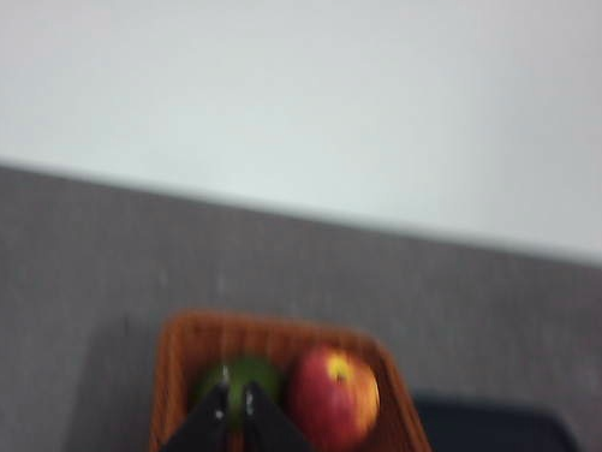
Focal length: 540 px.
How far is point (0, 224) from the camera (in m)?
0.610
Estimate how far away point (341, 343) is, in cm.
47.4
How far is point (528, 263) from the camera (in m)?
0.813
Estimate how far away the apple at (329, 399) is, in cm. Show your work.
Real size: about 6.8 cm
Edge pixels: (289, 386), (377, 415)
Size in pixels = sqrt((377 - 289)^2 + (415 - 386)^2) = 93 px
Depth = focal length * real size / size in pixels = 540 * 6.8 / 93 = 39.5 cm
